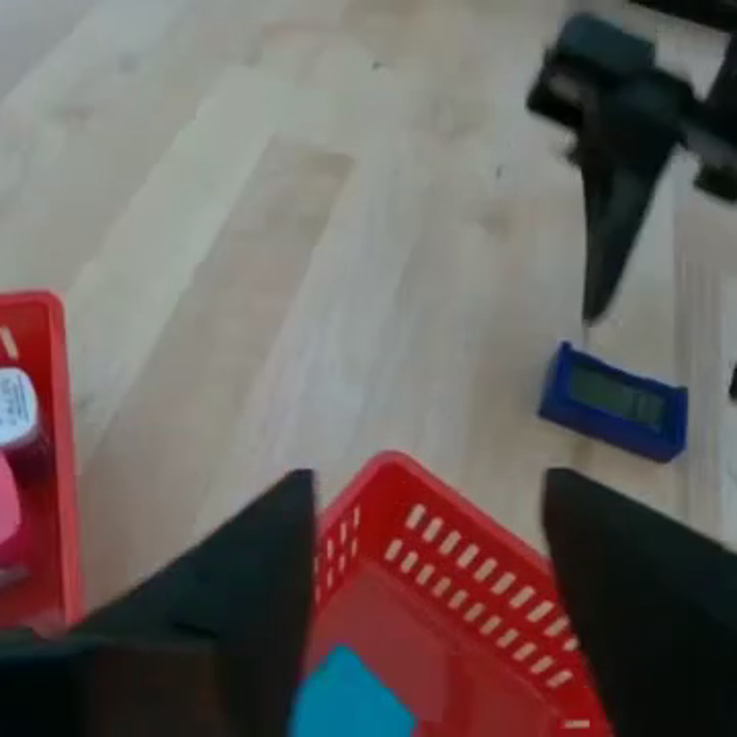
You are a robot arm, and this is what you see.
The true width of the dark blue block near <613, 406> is three centimetres.
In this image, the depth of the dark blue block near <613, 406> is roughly twenty-nine centimetres.
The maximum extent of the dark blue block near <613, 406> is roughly six centimetres.
